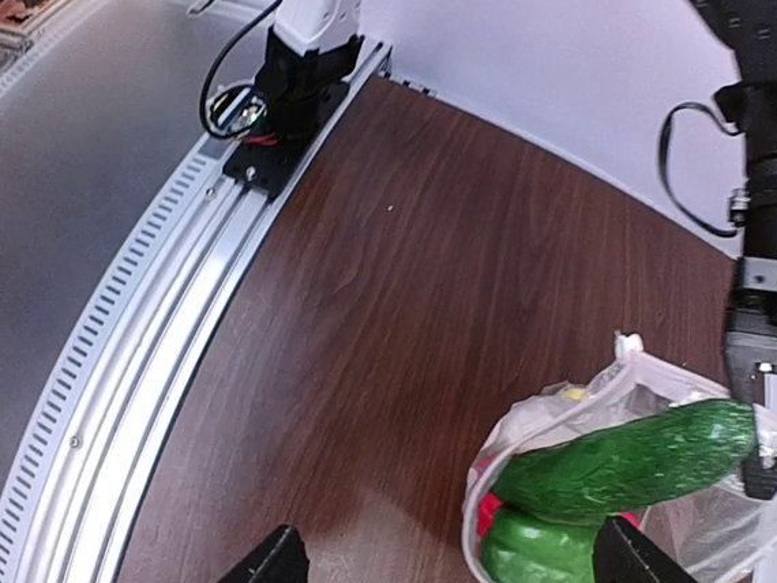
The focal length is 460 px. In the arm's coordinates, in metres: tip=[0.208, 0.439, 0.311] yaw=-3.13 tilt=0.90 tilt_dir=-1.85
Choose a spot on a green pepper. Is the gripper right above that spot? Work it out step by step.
Green pepper: pixel (540, 559)
Where the gripper would land: (326, 511)
Error right in the image ≈ 0.099 m
Error up in the image ≈ -0.024 m
Image right, in the arm's axes = (cos(yaw), sin(yaw)) = (cos(-3.13), sin(-3.13)) = (-1.000, -0.012)
Image up, in the arm's axes = (-sin(yaw), cos(yaw)) = (0.012, -1.000)
Move = error right × image right + error up × image up = 0.099 × (-1.000, -0.012) + (-0.024) × (0.012, -1.000) = (-0.099, 0.023) m
Target = tip + move = (0.208, 0.439) + (-0.099, 0.023) = (0.109, 0.462) m
Length of the move = √((-0.099)² + 0.023²) = 0.102 m
Lined up (within 0.02 m)? 0.102 ≥ 0.02, so no
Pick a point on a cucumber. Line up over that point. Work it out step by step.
Cucumber: pixel (656, 459)
Where the gripper would land: (326, 511)
Error right in the image ≈ 0.101 m
Error up in the image ≈ 0.021 m
Image right, in the arm's axes = (cos(yaw), sin(yaw)) = (cos(-3.13), sin(-3.13)) = (-1.000, -0.012)
Image up, in the arm's axes = (-sin(yaw), cos(yaw)) = (0.012, -1.000)
Move = error right × image right + error up × image up = 0.101 × (-1.000, -0.012) + 0.021 × (0.012, -1.000) = (-0.101, -0.022) m
Target = tip + move = (0.208, 0.439) + (-0.101, -0.022) = (0.107, 0.417) m
Length of the move = √((-0.101)² + (-0.022)²) = 0.103 m
Lined up already (within 0.02 m)? 0.103 ≥ 0.02, so no
